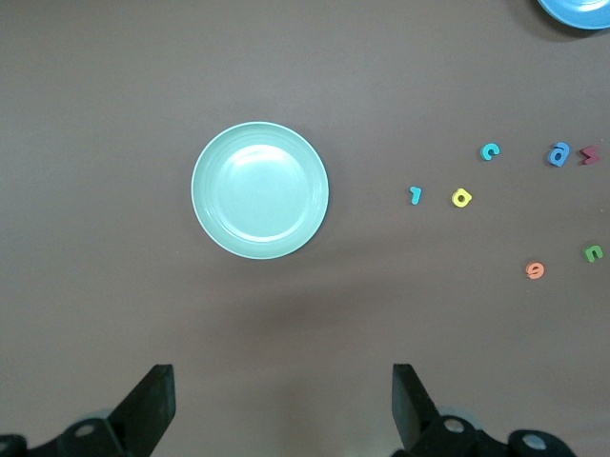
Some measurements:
From where the picture was taken, the green plate located at (260, 190) is about 549 mm away.
From the lens, pixel (213, 381) is about 607 mm away.
The distance from pixel (376, 209) to the green plate located at (260, 190) is 177 mm.
